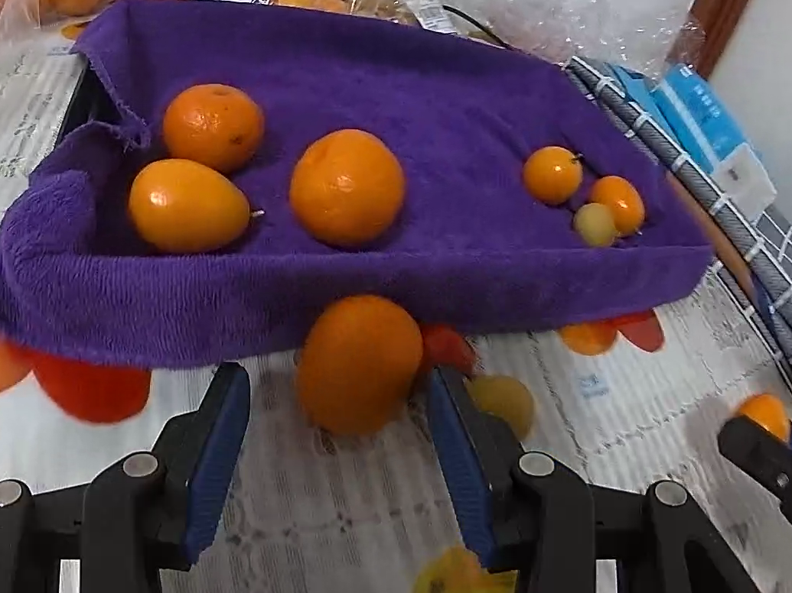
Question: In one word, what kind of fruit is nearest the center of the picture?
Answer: Orange

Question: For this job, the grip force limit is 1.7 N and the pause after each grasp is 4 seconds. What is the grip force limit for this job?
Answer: The grip force limit is 1.7 N.

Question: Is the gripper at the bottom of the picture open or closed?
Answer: It is open

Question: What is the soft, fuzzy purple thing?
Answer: A towel or cloth

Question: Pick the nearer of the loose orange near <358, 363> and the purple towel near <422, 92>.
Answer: the loose orange

